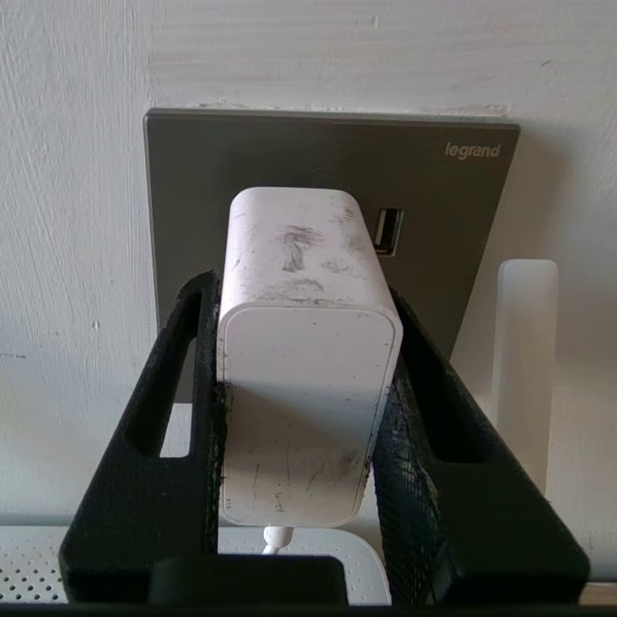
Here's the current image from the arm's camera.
If this image were split down the middle into two tiles, which tile would lack the dark grey wall socket, left or right?
Answer:
left
If the white adapter is to end up where the dark grey wall socket is now, must it go left or right in the camera view?
Answer:
right
Of the dark grey wall socket and the white adapter, is the dark grey wall socket the one that isn't nearer the camera?
Answer:
yes
Assuming they are the same real size, which would fill less of this camera's frame, the dark grey wall socket or the white adapter?
Answer:
the dark grey wall socket
